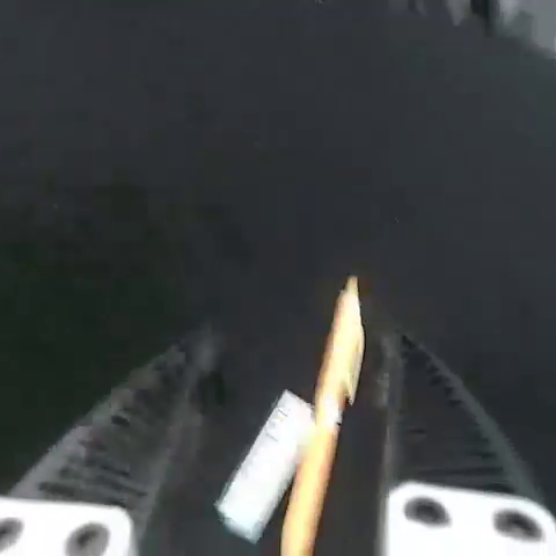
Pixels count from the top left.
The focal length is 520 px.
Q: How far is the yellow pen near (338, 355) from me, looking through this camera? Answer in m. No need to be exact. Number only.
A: 0.27
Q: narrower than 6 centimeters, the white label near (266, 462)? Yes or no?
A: Yes.
